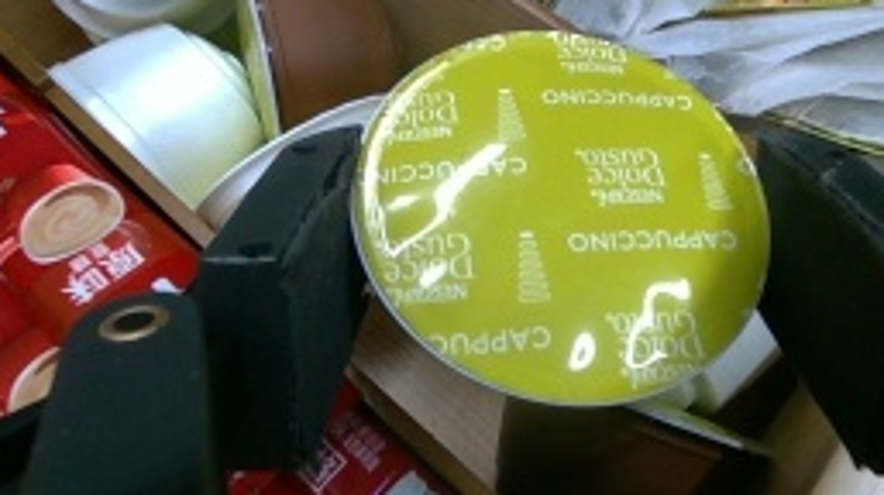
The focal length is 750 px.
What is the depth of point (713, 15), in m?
0.15
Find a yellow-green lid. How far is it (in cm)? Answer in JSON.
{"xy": [562, 218], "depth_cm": 8.0}
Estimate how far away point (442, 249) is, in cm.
7.7
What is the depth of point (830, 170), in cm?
8.1
